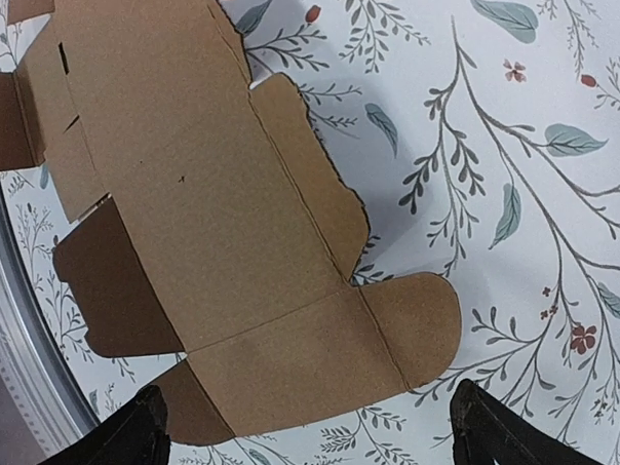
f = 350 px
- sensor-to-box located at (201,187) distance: 0.162 m
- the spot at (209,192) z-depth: 0.161 m
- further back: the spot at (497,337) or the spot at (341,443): the spot at (341,443)
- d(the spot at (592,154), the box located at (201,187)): 0.181 m
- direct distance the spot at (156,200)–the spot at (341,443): 0.161 m
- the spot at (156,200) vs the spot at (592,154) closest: the spot at (592,154)
